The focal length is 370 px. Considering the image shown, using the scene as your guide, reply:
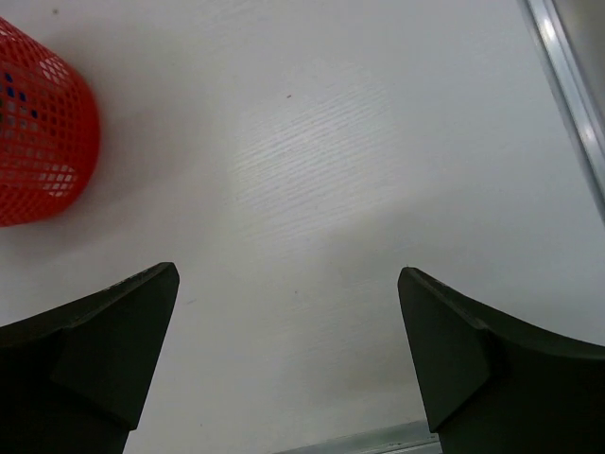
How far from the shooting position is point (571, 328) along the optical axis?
0.925ft

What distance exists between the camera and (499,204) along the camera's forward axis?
11.41 inches

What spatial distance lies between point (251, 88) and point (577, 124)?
0.869 feet

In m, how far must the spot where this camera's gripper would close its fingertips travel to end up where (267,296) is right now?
0.192

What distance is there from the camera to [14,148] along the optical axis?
0.919 ft

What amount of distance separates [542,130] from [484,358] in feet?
0.887

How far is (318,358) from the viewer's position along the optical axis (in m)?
0.327

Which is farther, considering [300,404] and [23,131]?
[300,404]

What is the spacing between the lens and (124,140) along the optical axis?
365mm

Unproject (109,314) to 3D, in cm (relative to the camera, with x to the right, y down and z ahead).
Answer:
(-5.2, 2.2, 9.8)

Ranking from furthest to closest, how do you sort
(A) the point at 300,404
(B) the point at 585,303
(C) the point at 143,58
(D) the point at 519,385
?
(C) the point at 143,58, (A) the point at 300,404, (B) the point at 585,303, (D) the point at 519,385

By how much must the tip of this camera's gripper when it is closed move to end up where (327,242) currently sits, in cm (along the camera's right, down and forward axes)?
(2.8, -0.8, 17.2)

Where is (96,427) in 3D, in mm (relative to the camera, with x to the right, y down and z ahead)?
(-52, 50, 93)

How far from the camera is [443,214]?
0.299 m

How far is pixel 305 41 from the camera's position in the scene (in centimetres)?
32.1

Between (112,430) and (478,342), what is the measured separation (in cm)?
9.8

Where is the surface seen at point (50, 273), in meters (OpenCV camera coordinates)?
(-0.269, 0.044, 0.390)

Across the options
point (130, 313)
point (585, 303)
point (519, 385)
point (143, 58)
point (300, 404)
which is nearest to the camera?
point (519, 385)

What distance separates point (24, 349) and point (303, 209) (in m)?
0.265

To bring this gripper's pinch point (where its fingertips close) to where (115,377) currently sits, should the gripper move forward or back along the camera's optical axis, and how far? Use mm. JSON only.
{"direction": "back", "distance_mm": 47}

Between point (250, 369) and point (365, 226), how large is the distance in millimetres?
169

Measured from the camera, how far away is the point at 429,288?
0.115m

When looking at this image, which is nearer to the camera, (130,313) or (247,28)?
(130,313)

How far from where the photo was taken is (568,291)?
0.923 ft

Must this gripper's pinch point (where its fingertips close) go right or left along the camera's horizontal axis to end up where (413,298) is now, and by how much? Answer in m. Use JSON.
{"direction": "right", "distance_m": 0.045}

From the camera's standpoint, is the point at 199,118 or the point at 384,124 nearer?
the point at 384,124

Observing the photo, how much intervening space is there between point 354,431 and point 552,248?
0.733 feet
